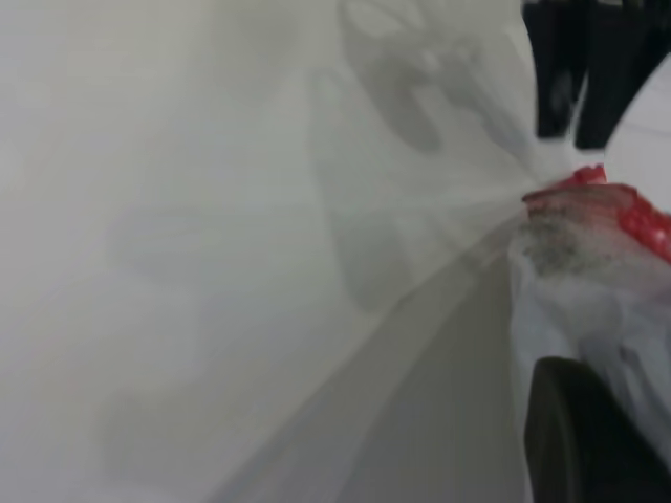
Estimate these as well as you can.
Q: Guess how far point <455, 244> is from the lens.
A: 13.1 inches
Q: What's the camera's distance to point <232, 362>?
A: 10.2 inches
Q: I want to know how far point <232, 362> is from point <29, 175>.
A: 4.6 inches
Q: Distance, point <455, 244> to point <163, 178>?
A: 5.9 inches
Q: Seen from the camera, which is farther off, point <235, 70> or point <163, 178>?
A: point <235, 70>
